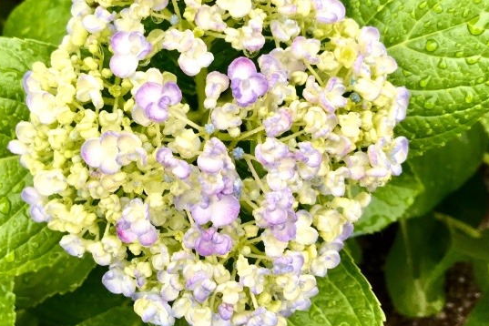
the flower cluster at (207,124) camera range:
33.4 cm
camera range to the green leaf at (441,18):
37.2 cm
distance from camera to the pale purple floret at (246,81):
31.9 cm
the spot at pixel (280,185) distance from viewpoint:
32.3 cm
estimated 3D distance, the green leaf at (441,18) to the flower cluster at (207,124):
9.8 cm
